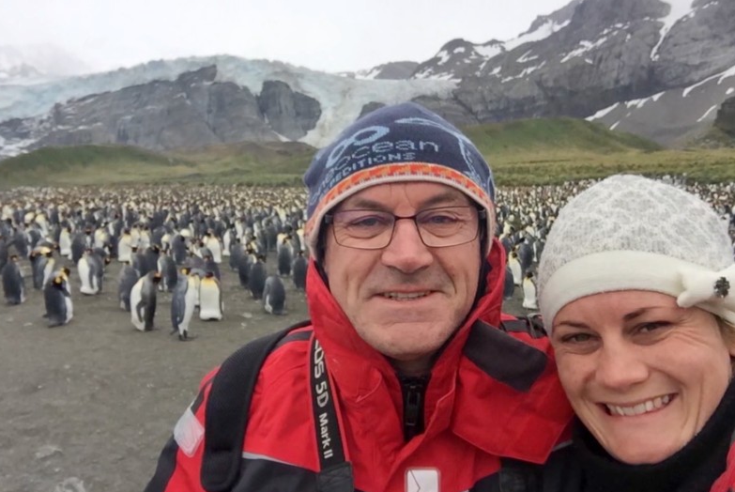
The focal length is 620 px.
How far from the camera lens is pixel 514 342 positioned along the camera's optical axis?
50.3 inches

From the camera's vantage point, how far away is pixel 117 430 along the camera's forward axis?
4792 mm

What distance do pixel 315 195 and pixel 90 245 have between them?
1290cm

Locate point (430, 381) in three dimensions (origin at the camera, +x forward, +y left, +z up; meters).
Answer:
(1.27, -0.13, -0.28)

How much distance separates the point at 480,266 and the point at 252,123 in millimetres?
78815

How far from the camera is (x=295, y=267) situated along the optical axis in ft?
33.5

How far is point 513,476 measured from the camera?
1241 mm

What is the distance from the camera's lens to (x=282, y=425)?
130 centimetres

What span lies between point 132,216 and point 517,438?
63.8ft

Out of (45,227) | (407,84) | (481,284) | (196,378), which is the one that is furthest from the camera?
(407,84)

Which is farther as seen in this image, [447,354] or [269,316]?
[269,316]

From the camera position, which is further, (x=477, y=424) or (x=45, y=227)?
(x=45, y=227)

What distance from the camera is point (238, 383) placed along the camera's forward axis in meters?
1.37

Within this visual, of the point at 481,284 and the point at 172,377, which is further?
the point at 172,377

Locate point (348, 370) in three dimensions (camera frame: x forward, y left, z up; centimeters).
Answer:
(126, 4, -26)

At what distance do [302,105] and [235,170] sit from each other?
80.4 ft

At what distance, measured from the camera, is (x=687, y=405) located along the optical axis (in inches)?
46.5

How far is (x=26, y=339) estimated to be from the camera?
7.35 m

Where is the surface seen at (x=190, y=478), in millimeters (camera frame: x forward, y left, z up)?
(1332, 384, -503)

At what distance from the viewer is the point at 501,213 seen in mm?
18888

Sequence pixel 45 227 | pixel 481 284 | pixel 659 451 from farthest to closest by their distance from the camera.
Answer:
pixel 45 227 → pixel 481 284 → pixel 659 451

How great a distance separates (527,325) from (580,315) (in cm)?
34

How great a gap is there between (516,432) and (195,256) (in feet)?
31.6
